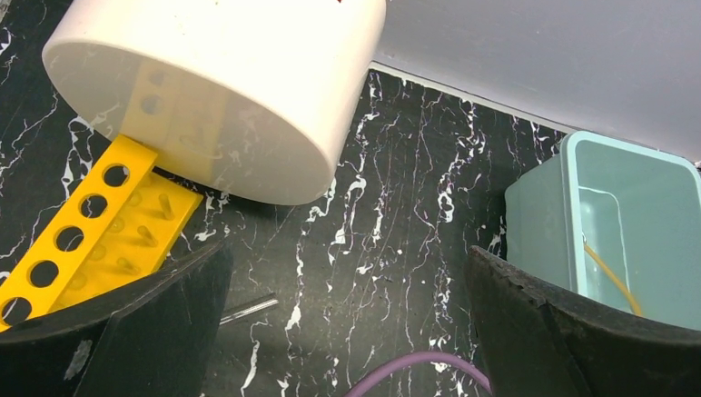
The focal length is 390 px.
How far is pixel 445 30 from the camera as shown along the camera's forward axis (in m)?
0.52

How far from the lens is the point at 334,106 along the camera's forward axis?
0.28 metres

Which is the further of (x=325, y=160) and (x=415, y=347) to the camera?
(x=415, y=347)

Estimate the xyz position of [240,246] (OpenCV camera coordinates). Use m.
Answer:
(-0.125, 0.055, 0.444)

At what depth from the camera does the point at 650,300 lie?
0.51m

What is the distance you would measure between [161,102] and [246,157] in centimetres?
7.7

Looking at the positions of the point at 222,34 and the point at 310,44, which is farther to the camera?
the point at 310,44

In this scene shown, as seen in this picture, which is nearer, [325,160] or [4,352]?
[4,352]

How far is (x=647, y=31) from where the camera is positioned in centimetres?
48.0

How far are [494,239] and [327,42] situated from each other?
38.8 centimetres

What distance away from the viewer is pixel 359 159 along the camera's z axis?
1.706ft

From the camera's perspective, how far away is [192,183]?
17.70 inches

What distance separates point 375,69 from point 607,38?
0.30 m

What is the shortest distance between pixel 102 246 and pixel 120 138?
114 mm

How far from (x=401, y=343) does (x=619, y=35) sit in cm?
47.2

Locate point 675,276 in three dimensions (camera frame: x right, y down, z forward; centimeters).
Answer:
(41.3, 9.9, 49.1)

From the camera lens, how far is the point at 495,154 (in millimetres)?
591

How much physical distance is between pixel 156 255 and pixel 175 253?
0.073 ft

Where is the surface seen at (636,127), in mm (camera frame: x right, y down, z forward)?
(489, -121, 665)

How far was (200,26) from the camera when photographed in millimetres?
229

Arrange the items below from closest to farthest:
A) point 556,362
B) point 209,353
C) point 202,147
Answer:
point 556,362
point 209,353
point 202,147

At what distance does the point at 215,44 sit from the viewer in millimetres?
230

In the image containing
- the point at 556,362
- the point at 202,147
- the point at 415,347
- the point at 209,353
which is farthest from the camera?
the point at 415,347
